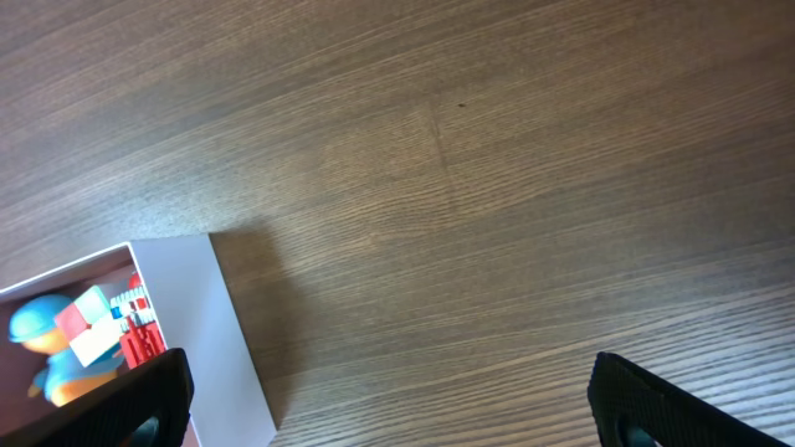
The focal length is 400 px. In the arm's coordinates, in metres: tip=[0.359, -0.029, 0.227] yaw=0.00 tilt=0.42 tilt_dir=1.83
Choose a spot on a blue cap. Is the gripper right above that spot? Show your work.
Blue cap: at (31, 324)
Where the gripper would land: (428, 258)
Offset right in the picture: about -0.326 m
Offset up in the picture: about -0.058 m
Picture right, in the arm's axes = (cos(yaw), sin(yaw)) = (cos(0.00), sin(0.00)) = (1.000, 0.000)
Picture up, in the arm's axes = (-sin(yaw), cos(yaw)) = (0.000, 1.000)
Move = offset right * picture right + offset up * picture up = -0.326 * (1.000, 0.000) + (-0.058) * (0.000, 1.000) = (-0.326, -0.058) m
Goal = tip + move = (0.359, -0.029) + (-0.326, -0.058) = (0.033, -0.087) m
Length of the move = sqrt((-0.326)^2 + (-0.058)^2) = 0.331 m
Lined up (within 0.02 m)? 0.331 >= 0.02, so no
